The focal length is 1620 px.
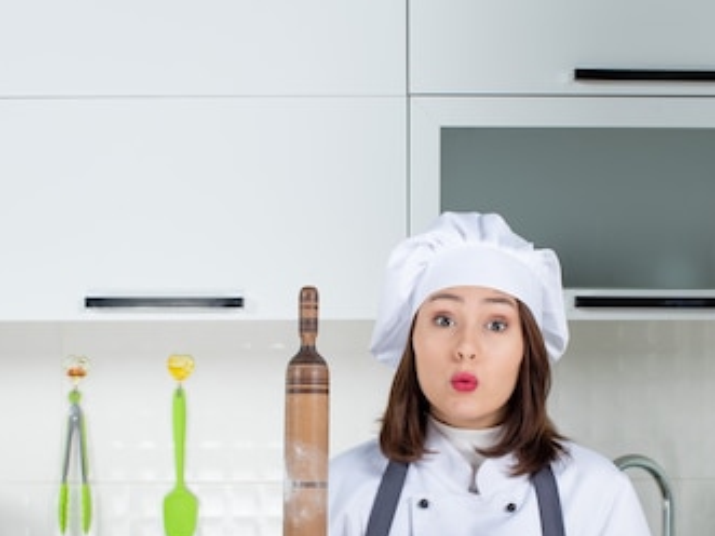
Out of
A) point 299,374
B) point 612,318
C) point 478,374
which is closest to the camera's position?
point 299,374

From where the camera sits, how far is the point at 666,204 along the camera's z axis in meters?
2.51

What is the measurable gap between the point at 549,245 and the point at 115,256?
66 centimetres

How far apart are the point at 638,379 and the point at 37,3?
1.19m

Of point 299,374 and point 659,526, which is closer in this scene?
point 299,374

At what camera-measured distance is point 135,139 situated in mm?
2462

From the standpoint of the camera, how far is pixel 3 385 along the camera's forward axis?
2819 millimetres

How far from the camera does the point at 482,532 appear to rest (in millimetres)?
1991

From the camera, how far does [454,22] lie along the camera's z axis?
2450 millimetres

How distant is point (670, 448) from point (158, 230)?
0.99 meters

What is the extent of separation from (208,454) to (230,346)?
0.19 m

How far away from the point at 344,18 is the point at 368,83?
103mm

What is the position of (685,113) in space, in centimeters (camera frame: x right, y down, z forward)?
(50, -24, 247)

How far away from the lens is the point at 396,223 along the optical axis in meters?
2.44

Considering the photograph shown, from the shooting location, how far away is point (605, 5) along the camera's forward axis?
8.07ft

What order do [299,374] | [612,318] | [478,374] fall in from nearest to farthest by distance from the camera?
[299,374]
[478,374]
[612,318]

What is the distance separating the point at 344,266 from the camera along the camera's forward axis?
8.01ft

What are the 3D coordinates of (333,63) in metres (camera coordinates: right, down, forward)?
(-0.04, -0.31, 2.45)

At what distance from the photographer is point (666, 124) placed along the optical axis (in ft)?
8.09

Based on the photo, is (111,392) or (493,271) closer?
(493,271)

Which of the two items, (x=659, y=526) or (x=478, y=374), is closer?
(x=478, y=374)

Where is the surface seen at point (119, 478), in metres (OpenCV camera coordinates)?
(-0.41, 0.36, 2.81)

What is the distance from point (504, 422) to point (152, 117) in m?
0.77
